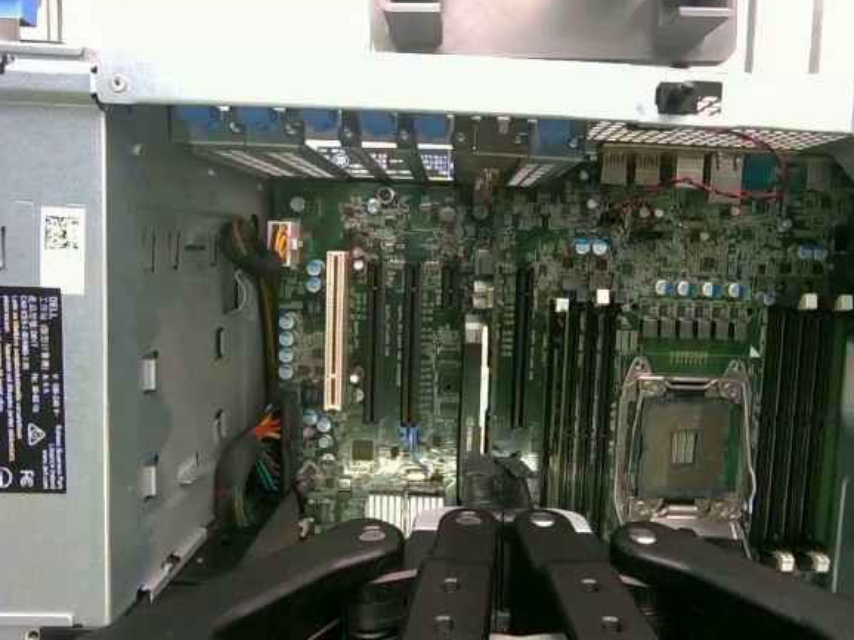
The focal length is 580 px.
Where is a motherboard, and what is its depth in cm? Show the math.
Pixel: (572, 325)
Endpoints: (280, 333), (780, 353)
Apparent span = √((780 - 280)² + (353 - 333)²) = 500 px
Real span ≈ 28.0 cm
Depth = focal length × real span / apparent span = 580 × 28.0 / 500 = 32.5 cm
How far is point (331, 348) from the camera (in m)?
0.312
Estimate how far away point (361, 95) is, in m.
0.169
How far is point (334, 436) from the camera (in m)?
0.326
